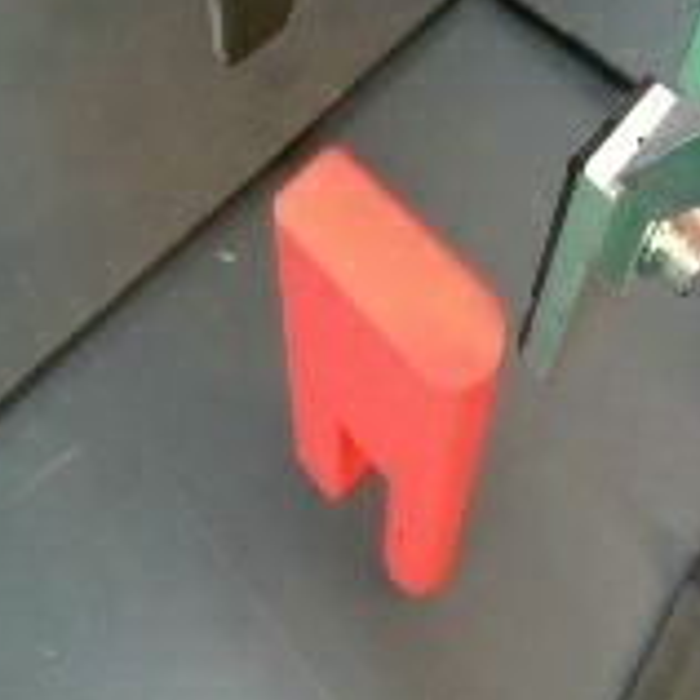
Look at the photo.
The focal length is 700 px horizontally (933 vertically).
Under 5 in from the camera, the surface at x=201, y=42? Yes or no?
no
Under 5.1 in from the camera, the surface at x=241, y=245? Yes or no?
no
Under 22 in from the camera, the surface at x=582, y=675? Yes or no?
yes
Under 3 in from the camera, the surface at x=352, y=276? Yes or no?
no
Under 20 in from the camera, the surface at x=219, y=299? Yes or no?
yes
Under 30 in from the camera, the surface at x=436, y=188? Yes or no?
yes
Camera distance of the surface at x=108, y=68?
around 10.5 in
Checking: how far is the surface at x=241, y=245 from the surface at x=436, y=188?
around 3.5 in
